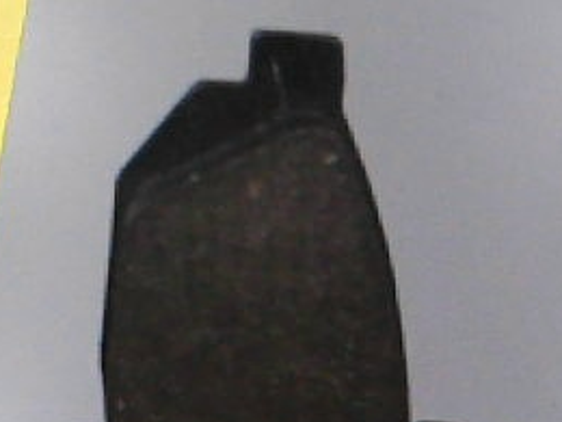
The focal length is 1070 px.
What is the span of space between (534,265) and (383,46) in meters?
0.410

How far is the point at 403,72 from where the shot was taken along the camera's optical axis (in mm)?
1492

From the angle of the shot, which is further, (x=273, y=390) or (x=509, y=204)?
(x=509, y=204)

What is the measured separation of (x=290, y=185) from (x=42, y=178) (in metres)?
1.304

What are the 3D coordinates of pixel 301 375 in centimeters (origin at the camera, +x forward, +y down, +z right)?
(11.7, 1.8, 0.2)

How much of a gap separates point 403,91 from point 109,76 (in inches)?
16.15

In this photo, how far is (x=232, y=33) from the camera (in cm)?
152.7

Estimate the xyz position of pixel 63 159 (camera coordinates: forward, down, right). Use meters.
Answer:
(1.403, -0.068, -0.288)

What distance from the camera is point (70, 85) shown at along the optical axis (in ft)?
4.875

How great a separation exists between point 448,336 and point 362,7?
562mm

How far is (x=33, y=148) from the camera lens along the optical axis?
1.418 m

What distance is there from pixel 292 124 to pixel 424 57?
1419 millimetres

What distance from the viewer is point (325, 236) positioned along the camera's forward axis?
0.119 meters

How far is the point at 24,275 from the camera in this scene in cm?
129.2

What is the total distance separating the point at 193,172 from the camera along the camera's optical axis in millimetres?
119

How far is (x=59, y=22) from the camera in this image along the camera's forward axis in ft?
5.147

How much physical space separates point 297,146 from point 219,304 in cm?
2.0

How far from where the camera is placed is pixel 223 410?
11.6 centimetres

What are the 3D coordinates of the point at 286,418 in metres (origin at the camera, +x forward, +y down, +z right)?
(0.116, 0.023, 0.001)
